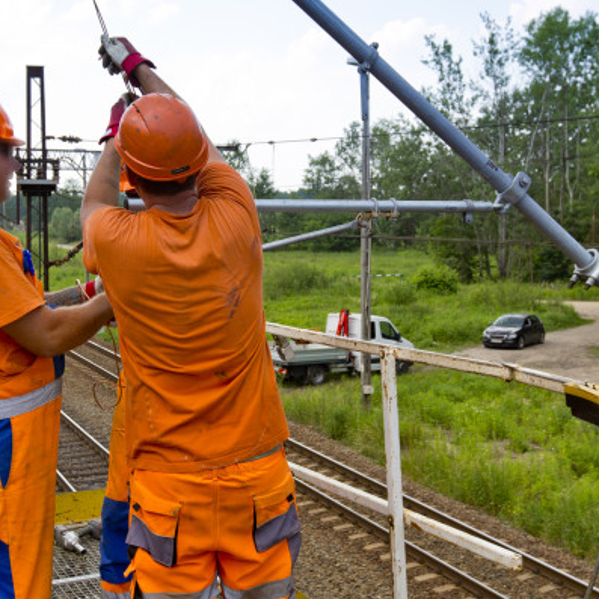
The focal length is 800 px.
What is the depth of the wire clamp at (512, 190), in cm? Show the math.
Edges: (528, 175), (497, 211)
True size ≈ 24.8 cm
Size in pixels = √((528 − 497)² + (211 − 175)²) = 48 px
Depth = focal length × true size ÷ size in pixels = 800 × 24.8 ÷ 48 = 413.3 cm
